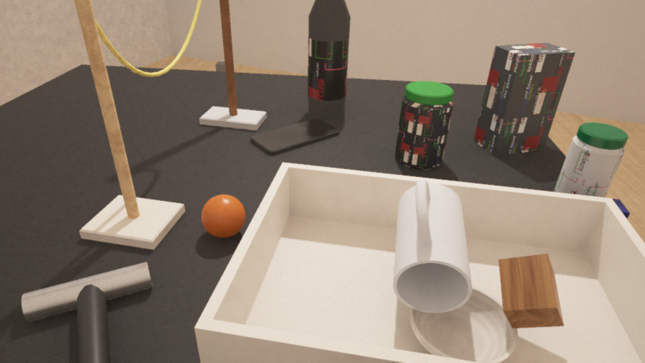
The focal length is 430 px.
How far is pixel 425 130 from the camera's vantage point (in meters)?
0.646

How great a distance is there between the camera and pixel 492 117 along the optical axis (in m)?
0.724

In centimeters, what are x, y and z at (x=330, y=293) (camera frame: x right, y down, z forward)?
(0.9, 11.6, 44.8)

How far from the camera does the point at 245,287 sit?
1.320ft

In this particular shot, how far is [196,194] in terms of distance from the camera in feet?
1.993

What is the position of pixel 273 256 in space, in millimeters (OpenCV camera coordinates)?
(-56, 85, 496)

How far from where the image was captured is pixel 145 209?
0.547 meters

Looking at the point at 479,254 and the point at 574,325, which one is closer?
the point at 574,325

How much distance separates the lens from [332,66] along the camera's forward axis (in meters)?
0.793

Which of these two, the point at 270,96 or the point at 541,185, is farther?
the point at 270,96

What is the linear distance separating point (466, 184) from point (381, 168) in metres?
0.199

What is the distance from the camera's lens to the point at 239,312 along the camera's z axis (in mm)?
391

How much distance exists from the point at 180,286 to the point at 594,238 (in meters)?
0.464

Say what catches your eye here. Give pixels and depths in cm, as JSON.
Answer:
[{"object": "ball", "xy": [223, 216], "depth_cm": 49.5}, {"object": "block", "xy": [530, 292], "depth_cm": 36.3}, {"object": "bowl", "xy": [467, 330], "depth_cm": 40.7}, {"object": "mug", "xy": [436, 248], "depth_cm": 37.1}]

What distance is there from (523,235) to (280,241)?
0.957 ft

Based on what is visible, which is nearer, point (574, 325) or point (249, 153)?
point (574, 325)

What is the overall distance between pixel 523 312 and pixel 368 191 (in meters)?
0.222

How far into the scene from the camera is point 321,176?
0.526m
